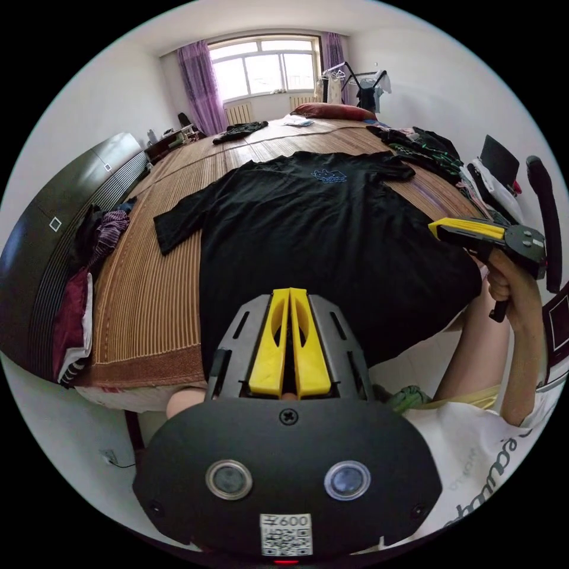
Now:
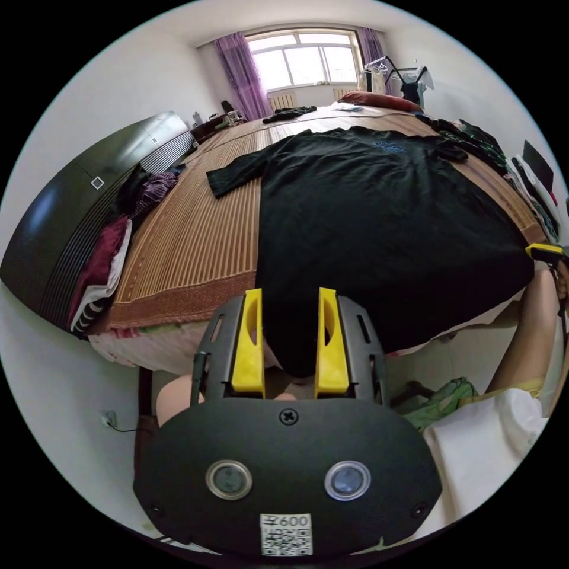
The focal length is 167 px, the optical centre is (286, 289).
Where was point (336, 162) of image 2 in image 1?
[271, 210]
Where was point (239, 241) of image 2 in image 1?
[185, 312]
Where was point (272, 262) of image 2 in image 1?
[212, 337]
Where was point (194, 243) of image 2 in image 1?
[150, 311]
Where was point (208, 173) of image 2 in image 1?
[155, 219]
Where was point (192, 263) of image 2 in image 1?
[151, 332]
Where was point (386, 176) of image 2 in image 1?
[317, 224]
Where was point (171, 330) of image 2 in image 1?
[149, 389]
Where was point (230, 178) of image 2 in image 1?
[174, 229]
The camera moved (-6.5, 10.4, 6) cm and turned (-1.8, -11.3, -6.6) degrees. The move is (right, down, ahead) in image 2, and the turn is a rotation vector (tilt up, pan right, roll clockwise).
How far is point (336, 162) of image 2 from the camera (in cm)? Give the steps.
Same point in image 1: (271, 210)
Lens distortion: too large to triangulate
Estimated depth ≈ 34.5 cm
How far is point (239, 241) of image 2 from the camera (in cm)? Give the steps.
Same point in image 1: (185, 312)
Lens distortion: too large to triangulate
Estimated depth ≈ 28.9 cm
